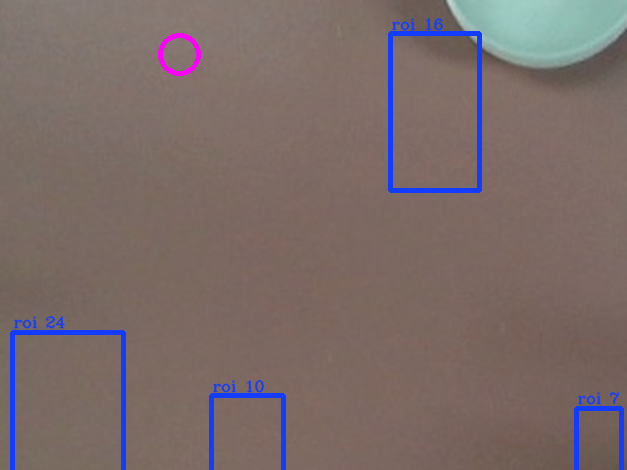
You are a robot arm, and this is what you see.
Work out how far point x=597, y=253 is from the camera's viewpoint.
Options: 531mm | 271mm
531mm

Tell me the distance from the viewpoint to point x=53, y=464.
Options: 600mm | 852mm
600mm

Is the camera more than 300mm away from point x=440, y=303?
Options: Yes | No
Yes

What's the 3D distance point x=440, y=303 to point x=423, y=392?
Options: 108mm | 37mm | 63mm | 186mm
63mm

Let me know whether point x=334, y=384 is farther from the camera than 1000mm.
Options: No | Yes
No

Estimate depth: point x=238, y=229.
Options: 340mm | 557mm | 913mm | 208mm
557mm

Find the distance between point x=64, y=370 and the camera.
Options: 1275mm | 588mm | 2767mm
588mm

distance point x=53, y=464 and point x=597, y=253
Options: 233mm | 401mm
401mm

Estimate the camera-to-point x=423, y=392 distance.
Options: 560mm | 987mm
560mm

